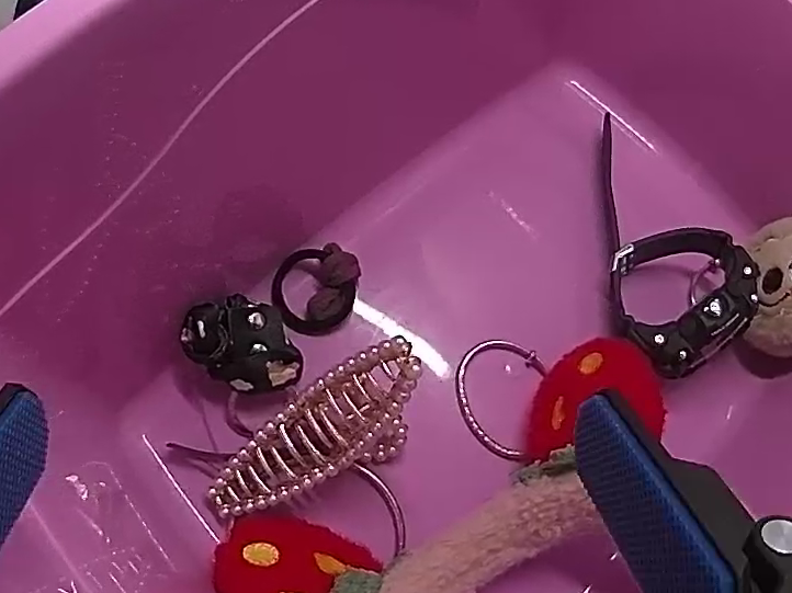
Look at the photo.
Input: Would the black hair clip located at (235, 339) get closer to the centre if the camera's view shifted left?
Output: Yes.
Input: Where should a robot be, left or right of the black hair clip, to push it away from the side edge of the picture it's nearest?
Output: Left.
